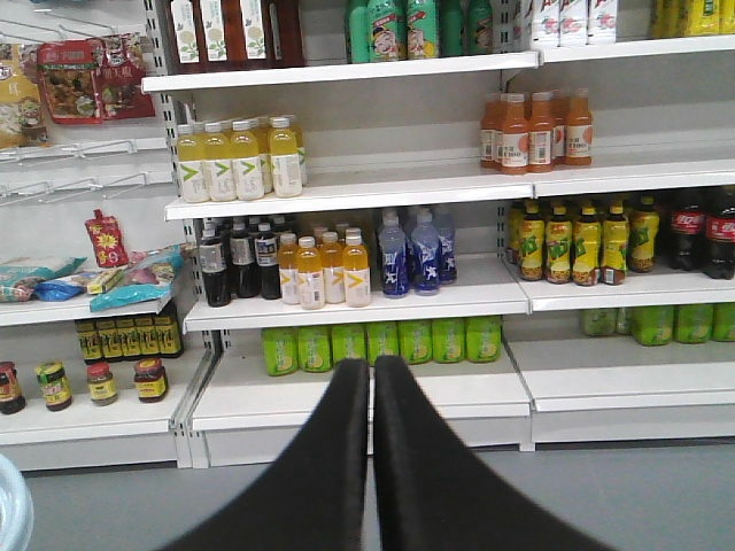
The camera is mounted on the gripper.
Q1. Up or down from the gripper's aim in the wrist cam: how far to the light blue basket at column 16, row 505? Tell me briefly.
A1. About 17.6 cm down.

Q2. Which side of the fingers is the light blue basket at column 16, row 505 on, and how far over? Tell me briefly.
A2. About 19.6 cm to the left, I think.

Q3. Does the TCP fall short of the light blue basket at column 16, row 505 after 20 cm along its heading?
A3. No.

